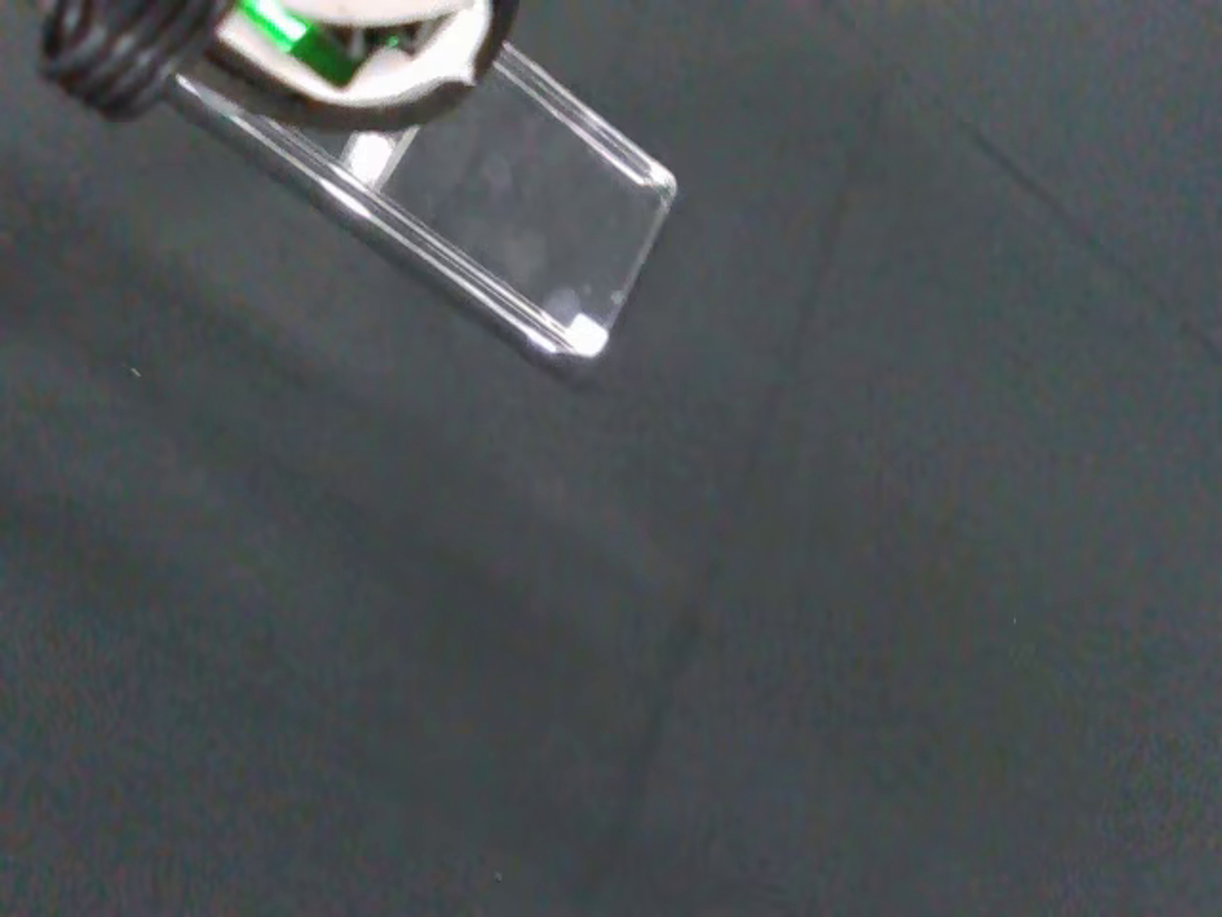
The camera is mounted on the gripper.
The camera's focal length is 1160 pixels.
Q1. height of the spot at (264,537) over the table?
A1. About 0 mm.

